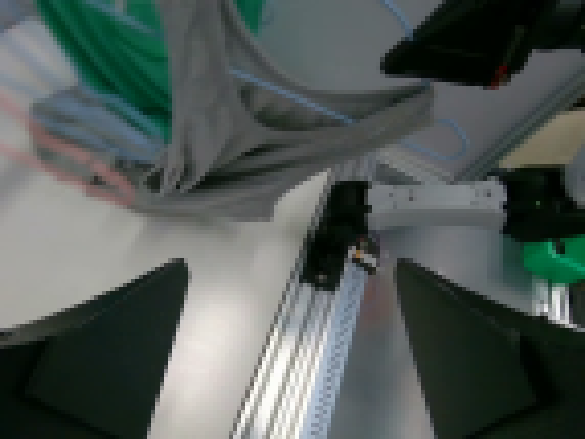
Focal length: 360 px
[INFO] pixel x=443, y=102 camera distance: 70.9cm
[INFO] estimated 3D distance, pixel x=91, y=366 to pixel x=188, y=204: 45.6cm
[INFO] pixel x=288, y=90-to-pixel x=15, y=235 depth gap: 19.0cm
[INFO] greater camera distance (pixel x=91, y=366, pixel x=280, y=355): Pixel x=280, y=355
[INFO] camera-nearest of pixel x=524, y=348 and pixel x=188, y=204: Pixel x=524, y=348
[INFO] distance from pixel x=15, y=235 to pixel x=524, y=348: 64.9cm
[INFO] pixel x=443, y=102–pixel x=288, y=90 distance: 49.4cm
